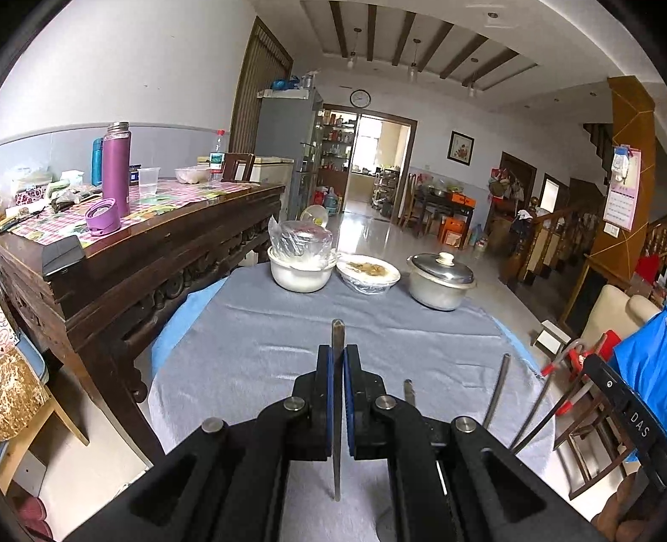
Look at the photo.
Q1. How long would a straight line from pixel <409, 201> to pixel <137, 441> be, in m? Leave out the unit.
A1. 4.88

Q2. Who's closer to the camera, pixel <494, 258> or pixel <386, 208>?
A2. pixel <494, 258>

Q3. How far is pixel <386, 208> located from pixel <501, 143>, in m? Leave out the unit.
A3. 2.85

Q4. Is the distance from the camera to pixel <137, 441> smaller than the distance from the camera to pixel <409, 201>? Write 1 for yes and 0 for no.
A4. 1

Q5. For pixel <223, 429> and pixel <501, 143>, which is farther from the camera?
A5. pixel <501, 143>

